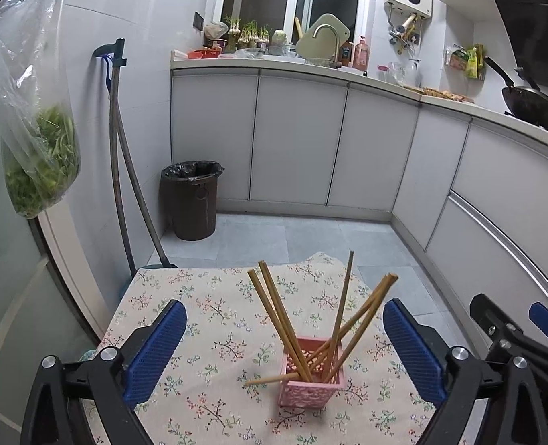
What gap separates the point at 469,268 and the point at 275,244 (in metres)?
0.832

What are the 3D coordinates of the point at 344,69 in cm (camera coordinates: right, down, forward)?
(44.5, -100.6, 133.9)

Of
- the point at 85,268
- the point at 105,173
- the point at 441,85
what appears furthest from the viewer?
the point at 441,85

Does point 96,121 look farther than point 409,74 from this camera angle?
No

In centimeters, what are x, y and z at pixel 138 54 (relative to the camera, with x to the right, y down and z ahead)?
(-46.0, -56.9, 59.2)

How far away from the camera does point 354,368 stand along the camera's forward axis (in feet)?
1.156

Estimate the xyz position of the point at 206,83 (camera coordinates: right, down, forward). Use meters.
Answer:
(-0.306, -0.620, 0.951)

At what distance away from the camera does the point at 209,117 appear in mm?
1034

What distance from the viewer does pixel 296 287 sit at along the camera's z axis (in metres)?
0.501

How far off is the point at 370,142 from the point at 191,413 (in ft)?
4.078

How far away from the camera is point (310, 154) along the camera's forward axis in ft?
3.776

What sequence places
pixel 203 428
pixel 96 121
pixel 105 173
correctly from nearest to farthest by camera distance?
pixel 203 428
pixel 96 121
pixel 105 173

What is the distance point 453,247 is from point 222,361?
3.046 ft

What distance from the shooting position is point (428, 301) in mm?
837

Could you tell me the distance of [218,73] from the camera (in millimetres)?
931

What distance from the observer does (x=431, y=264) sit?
0.932 m

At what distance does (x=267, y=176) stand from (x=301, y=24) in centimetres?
120.2

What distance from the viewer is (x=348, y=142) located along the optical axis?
112.0cm

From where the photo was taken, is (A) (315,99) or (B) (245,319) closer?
(B) (245,319)

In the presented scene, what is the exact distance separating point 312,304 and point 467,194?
760 millimetres

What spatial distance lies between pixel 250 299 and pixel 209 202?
64.8 cm

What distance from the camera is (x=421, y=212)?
1.039m

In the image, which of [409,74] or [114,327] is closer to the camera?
[114,327]
